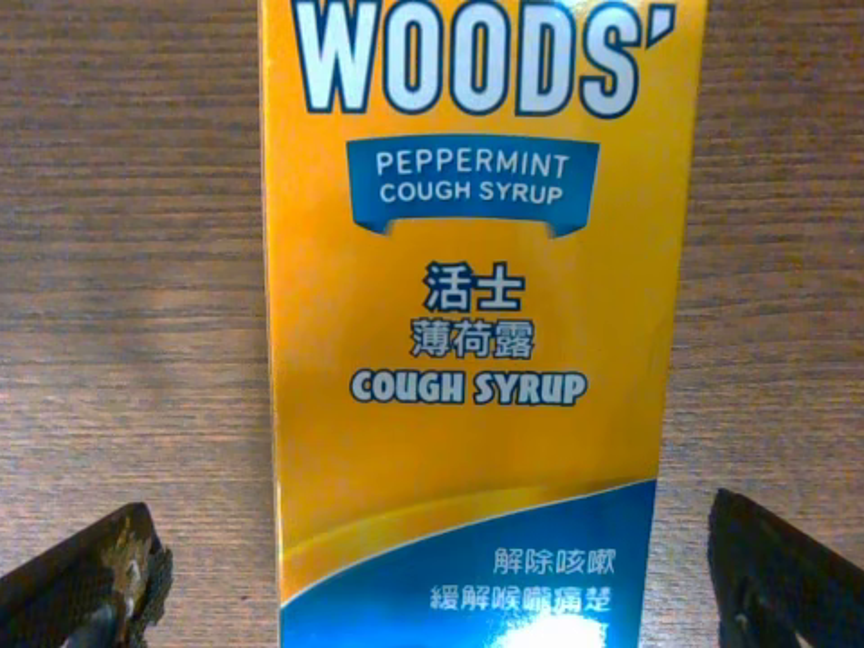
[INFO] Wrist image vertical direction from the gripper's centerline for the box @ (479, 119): Up.
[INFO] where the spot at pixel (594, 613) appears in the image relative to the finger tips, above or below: Below.
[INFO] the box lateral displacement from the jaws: 0.009 meters to the right.
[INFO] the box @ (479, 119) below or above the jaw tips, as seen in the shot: Above.
